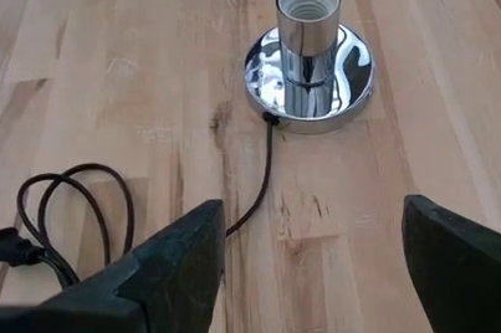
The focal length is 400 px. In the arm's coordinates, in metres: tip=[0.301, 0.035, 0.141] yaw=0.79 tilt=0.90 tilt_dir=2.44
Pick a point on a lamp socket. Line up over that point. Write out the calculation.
Lamp socket: pixel (308, 52)
Where the gripper would land: (315, 310)
Error right in the picture ≈ 0.003 m
Error up in the picture ≈ 0.156 m
Picture right, in the arm's axes = (cos(yaw), sin(yaw)) = (cos(0.79), sin(0.79)) = (0.704, 0.710)
Picture up, in the arm's axes = (-sin(yaw), cos(yaw)) = (-0.710, 0.704)
Move = error right × picture right + error up × picture up = 0.003 × (0.704, 0.710) + 0.156 × (-0.710, 0.704) = (-0.109, 0.112) m
Goal = tip + move = (0.301, 0.035) + (-0.109, 0.112) = (0.192, 0.147) m
Distance to move = √((-0.109)² + 0.112²) = 0.156 m
Lined up already (within 0.02 m)? 0.156 ≥ 0.02, so no
